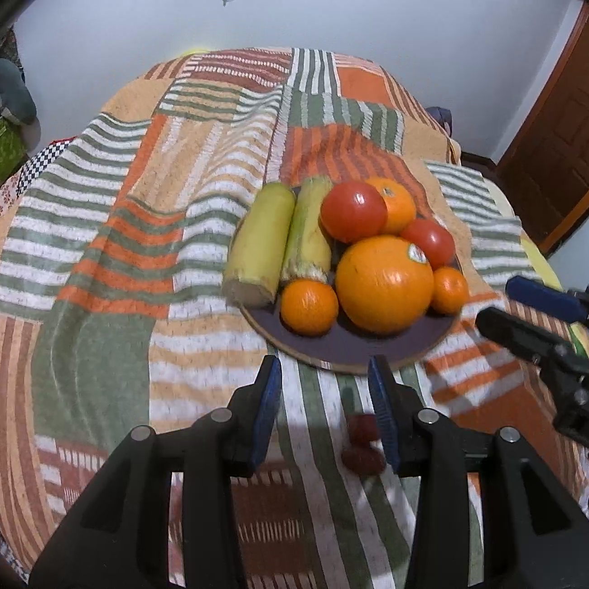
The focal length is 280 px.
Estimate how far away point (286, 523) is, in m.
0.112
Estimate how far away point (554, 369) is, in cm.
8.4
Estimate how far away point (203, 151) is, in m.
0.284
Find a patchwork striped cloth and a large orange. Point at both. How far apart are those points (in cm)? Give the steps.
Patchwork striped cloth: pixel (100, 324), depth ≈ 15.0 cm
Large orange: pixel (384, 279), depth ≈ 16.1 cm
Offset across the image ≈ 19.9 cm
Depth offset = 16.1 - 15.0 = 1.1 cm
Distance = √(offset across the image² + depth offset²) = √(19.9² + 1.1²) = 19.9 cm
